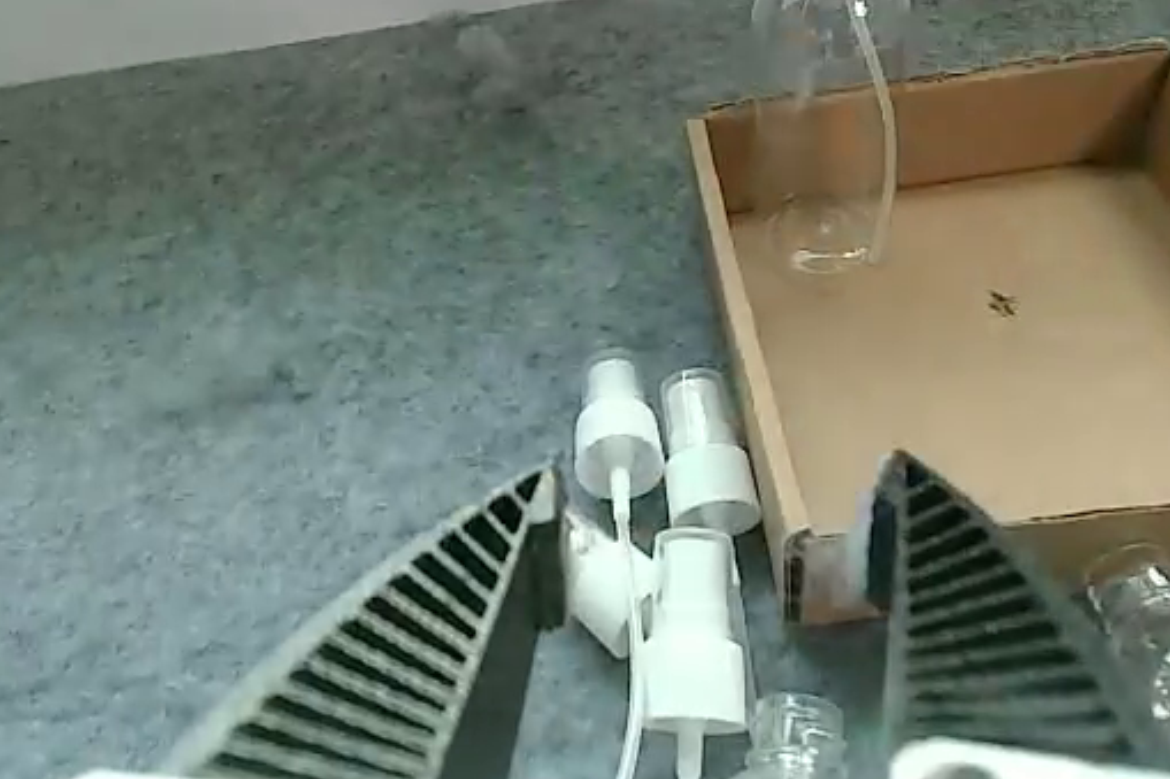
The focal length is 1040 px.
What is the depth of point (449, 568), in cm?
10.9
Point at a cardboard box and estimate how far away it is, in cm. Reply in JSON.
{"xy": [1090, 327], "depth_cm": 29.2}
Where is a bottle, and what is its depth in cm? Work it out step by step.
Pixel: (830, 17)
Edges: (752, 31), (906, 31)
Apparent span = 906 - 752 = 154 px
True span ≈ 4.1 cm
Distance from the camera = focal length * true span / apparent span = 1040 * 4.1 / 154 = 27.7 cm
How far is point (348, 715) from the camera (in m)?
0.089
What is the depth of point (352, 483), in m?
0.287
